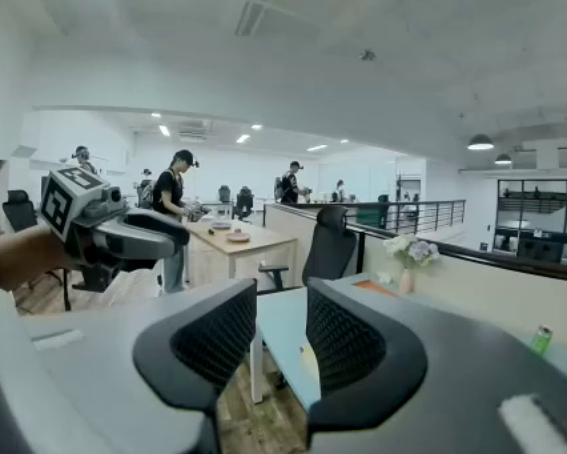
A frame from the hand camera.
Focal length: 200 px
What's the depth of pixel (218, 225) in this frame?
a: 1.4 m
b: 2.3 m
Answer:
b
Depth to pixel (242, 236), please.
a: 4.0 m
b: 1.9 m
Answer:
b
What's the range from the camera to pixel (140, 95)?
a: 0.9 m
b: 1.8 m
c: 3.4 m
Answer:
b
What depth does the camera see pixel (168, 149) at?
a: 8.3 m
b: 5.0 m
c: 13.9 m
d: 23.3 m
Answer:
b
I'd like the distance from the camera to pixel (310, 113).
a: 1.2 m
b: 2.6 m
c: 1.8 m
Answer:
b
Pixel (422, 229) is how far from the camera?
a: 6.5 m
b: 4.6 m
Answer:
b
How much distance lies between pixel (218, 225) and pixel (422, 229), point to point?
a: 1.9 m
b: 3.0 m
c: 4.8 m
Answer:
c
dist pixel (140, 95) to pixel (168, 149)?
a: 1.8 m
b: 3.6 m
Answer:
b
